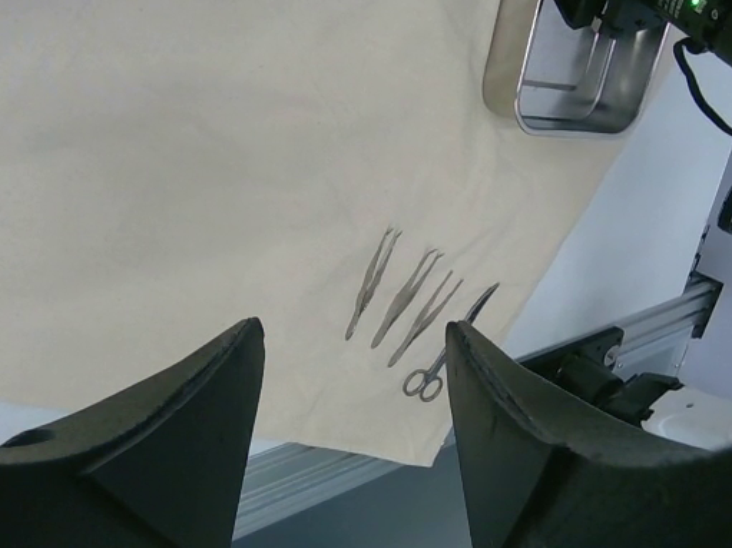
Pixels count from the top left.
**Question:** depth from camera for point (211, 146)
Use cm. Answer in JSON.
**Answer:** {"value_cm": 34.1}

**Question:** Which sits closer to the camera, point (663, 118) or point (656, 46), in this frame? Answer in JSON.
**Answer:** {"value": "point (656, 46)"}

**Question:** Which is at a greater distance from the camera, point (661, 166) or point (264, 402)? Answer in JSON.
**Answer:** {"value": "point (661, 166)"}

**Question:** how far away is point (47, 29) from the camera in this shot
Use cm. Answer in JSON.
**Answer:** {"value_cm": 27.5}

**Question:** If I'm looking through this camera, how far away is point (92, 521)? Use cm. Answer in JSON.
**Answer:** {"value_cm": 6.2}

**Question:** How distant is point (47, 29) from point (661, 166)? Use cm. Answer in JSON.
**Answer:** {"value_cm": 58.1}

